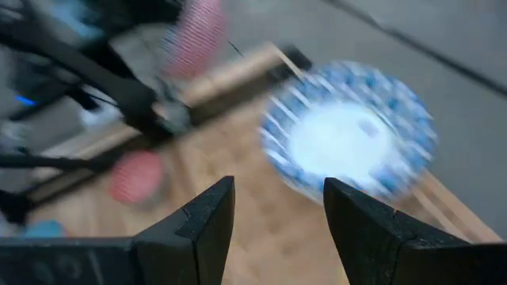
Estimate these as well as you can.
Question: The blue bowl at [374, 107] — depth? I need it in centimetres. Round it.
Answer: 31

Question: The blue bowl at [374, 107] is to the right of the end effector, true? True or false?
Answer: True.

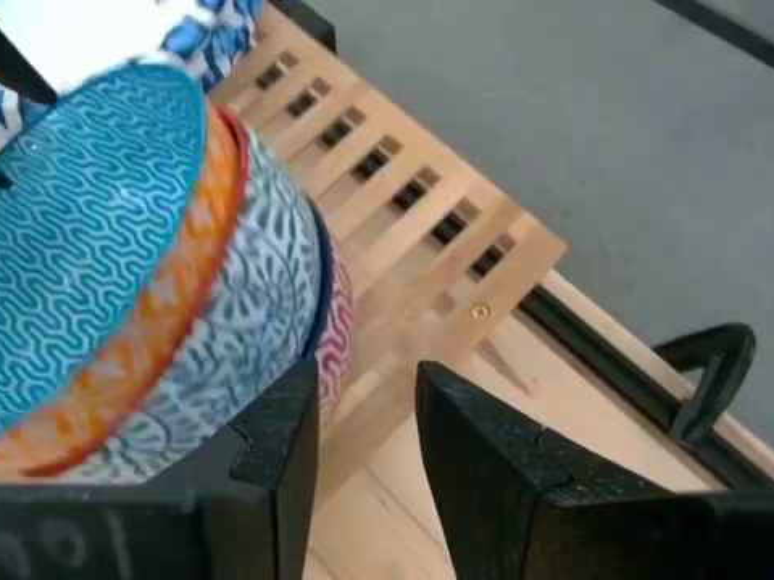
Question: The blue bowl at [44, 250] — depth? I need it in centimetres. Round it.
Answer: 16

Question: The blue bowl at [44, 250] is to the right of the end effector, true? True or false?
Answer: False.

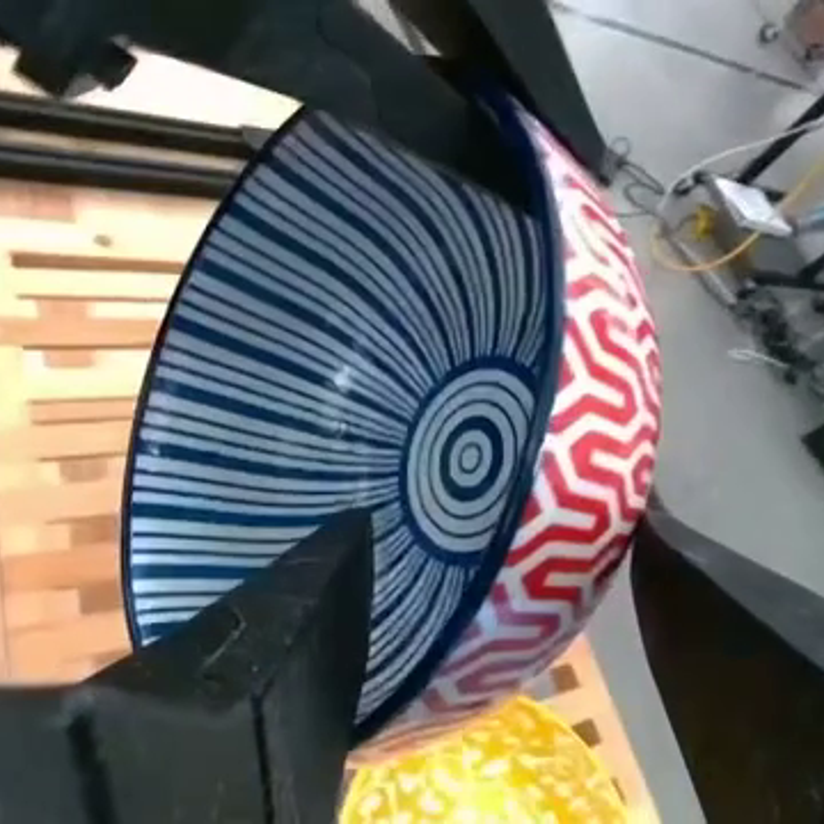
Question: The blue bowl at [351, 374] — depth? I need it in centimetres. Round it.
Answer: 17

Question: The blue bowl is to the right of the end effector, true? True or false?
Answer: False.

